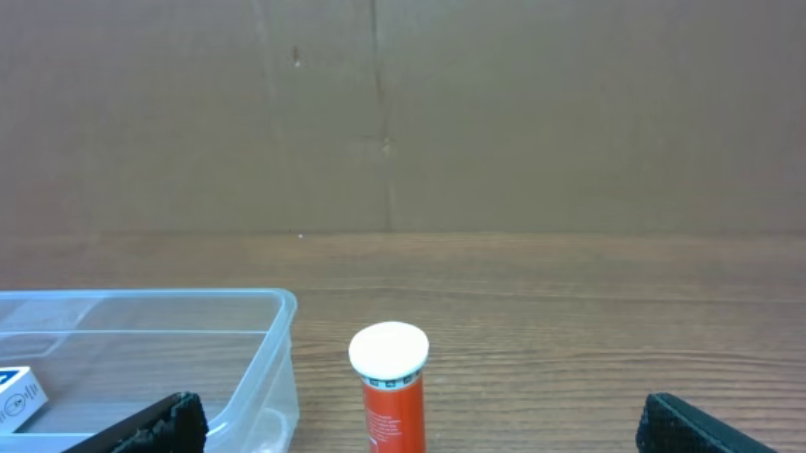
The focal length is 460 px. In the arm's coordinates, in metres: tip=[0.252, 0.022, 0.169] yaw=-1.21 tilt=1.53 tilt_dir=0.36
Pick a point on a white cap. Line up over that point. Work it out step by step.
White cap: pixel (388, 349)
Where the gripper would land: below the image
Gap right in the image: about -0.014 m
Gap up in the image: about 0.089 m
Image right, in the arm's axes = (cos(yaw), sin(yaw)) = (cos(-1.21), sin(-1.21)) = (0.353, -0.936)
Image up, in the arm's axes = (-sin(yaw), cos(yaw)) = (0.936, 0.353)
Move = gap right * image right + gap up * image up = -0.014 * (0.353, -0.936) + 0.089 * (0.936, 0.353) = (0.078, 0.045) m
Target = tip + move = (0.252, 0.022) + (0.078, 0.045) = (0.330, 0.067) m
Distance to move = sqrt(0.078^2 + 0.045^2) = 0.090 m
Lined up before moving (within 0.02 m)? 0.090 >= 0.02, so no
